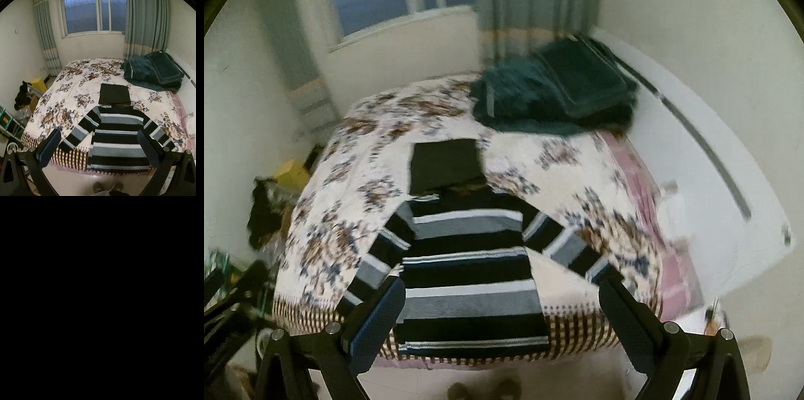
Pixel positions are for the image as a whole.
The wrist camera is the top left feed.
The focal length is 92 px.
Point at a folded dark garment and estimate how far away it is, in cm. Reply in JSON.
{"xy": [114, 94], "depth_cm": 88.8}
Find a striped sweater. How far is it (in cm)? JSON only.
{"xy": [116, 136], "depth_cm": 67.8}
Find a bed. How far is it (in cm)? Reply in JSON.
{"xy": [74, 89], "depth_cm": 107.4}
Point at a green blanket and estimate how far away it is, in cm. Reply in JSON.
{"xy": [153, 73], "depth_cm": 96.9}
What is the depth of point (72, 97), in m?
0.98
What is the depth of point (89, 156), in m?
0.58
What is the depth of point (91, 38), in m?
1.52
